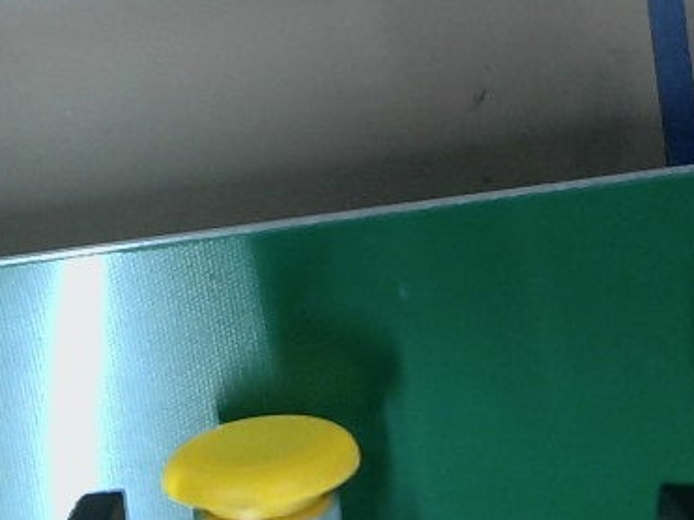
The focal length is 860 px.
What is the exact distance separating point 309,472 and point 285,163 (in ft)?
0.37

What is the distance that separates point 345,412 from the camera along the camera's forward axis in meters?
0.19

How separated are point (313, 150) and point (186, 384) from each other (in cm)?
9.1

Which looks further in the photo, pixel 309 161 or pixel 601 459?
pixel 309 161

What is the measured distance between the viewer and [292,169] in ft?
0.85

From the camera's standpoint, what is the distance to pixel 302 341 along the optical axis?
191 mm

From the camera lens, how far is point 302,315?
0.19 metres

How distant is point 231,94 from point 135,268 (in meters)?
0.08

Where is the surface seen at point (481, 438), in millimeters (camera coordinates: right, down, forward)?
(29, 38, 190)

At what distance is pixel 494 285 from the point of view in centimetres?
18.6

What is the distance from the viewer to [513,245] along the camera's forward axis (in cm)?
18.5

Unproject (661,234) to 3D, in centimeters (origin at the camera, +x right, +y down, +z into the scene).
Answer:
(6.6, -0.5, 18.2)

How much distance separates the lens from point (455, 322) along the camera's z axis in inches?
7.39

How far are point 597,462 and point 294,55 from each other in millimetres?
141

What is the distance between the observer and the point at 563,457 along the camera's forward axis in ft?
0.62

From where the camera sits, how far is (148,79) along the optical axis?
25.8 cm

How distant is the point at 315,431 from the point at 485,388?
0.123 ft

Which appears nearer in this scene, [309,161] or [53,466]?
[53,466]

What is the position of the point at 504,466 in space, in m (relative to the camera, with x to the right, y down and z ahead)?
(0.034, 0.044, 0.190)

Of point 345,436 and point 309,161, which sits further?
point 309,161

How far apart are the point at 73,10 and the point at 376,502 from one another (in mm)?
170
